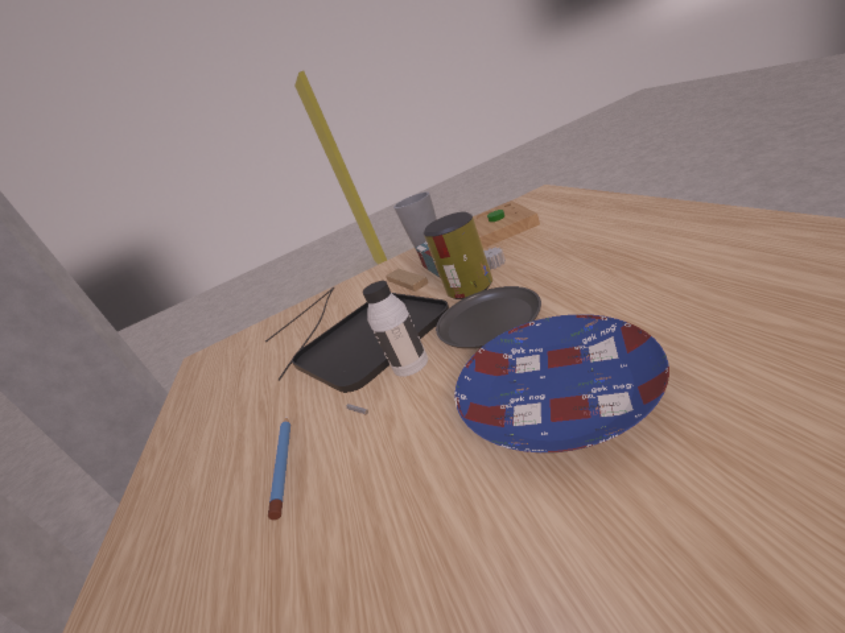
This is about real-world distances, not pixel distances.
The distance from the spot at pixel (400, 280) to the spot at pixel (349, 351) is 192 millimetres.
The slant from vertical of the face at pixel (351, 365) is 90°.
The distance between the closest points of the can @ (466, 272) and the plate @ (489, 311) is 14 millimetres.
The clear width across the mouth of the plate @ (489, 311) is 131 millimetres.
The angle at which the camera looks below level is 26°.
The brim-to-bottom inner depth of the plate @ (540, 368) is 18 millimetres.
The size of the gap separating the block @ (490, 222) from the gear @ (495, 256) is 68 millimetres.
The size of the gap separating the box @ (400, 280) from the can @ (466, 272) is 60 millimetres.
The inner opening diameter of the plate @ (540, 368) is 183 millimetres.
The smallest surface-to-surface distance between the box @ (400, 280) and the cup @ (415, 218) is 67 millimetres.
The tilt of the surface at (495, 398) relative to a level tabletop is 0°.
